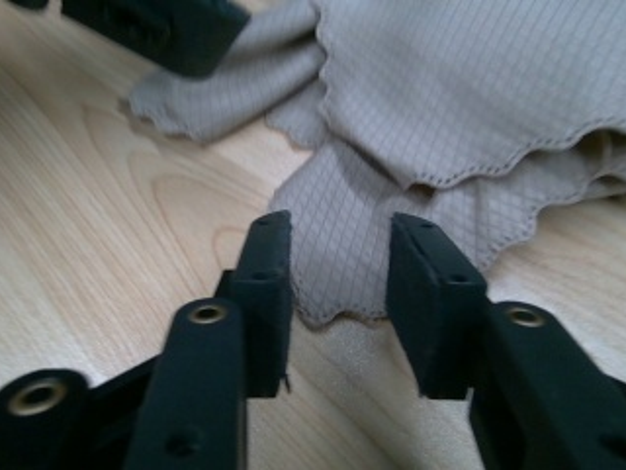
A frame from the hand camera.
| cloth in frame | Yep. |
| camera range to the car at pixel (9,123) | No car in this image. |
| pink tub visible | Nope. |
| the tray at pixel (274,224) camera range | Can't see any tray. |
| distant one of the spot at (210,337), the spot at (372,322) | The spot at (372,322). |
